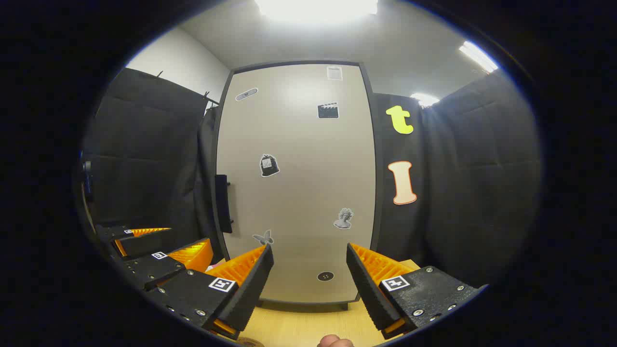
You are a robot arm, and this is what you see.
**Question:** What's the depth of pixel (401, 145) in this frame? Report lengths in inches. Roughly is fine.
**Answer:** 35 inches

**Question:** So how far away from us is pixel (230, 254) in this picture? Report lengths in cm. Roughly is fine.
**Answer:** 30 centimetres

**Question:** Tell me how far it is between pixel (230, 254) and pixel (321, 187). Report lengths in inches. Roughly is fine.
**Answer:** 12 inches

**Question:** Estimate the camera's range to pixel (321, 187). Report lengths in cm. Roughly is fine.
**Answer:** 30 centimetres

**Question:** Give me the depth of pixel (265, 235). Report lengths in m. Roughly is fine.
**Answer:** 0.30 metres

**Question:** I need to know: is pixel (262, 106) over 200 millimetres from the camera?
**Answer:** Yes

